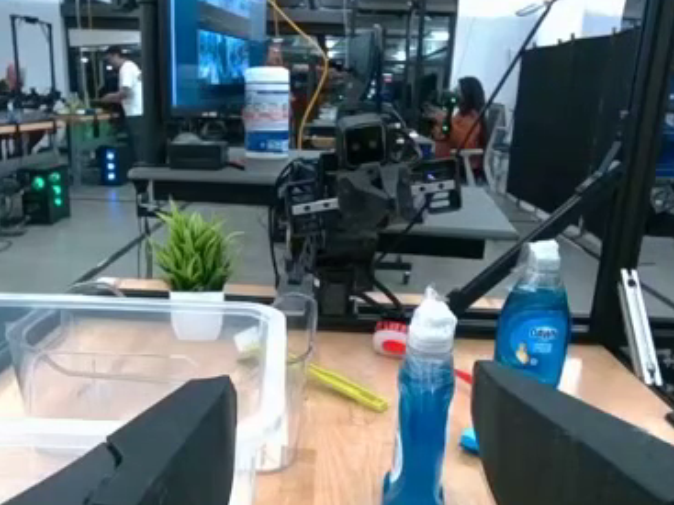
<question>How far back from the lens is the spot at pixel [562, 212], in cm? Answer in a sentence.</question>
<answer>Measured from the camera, the spot at pixel [562, 212] is 77 centimeters away.</answer>
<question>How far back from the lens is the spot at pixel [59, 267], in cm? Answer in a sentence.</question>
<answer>Measured from the camera, the spot at pixel [59, 267] is 379 centimeters away.</answer>
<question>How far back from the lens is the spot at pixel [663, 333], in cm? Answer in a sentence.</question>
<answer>Measured from the camera, the spot at pixel [663, 333] is 80 centimeters away.</answer>
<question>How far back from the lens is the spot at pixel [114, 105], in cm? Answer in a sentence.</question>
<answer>Measured from the camera, the spot at pixel [114, 105] is 525 centimeters away.</answer>
